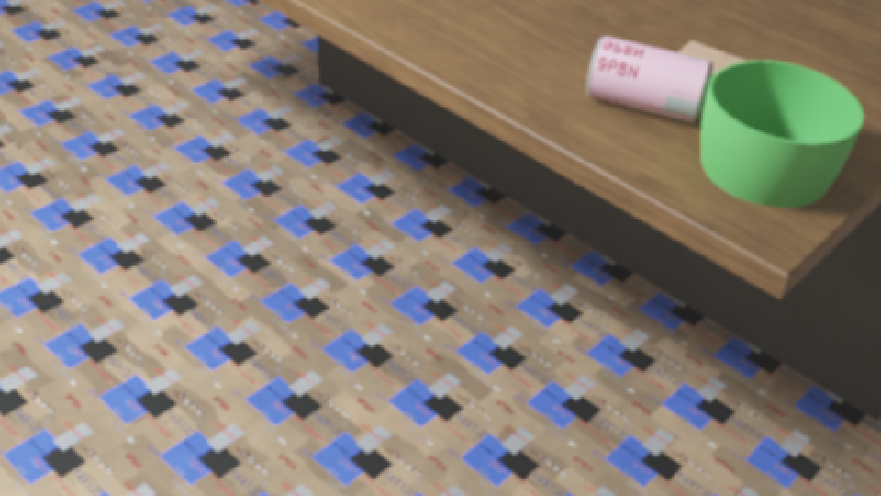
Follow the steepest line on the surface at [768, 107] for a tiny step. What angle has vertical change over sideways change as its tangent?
82°
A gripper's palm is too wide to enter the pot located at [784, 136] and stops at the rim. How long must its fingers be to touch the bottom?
7.9 centimetres
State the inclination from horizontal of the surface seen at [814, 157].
88°
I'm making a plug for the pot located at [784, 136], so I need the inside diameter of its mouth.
14.2 centimetres
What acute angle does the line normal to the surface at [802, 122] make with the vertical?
81°
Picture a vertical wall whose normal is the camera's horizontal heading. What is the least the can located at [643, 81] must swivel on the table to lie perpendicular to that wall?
73°
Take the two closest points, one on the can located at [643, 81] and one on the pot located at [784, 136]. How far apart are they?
1.2 centimetres
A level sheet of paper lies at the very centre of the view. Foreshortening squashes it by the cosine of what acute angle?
50°
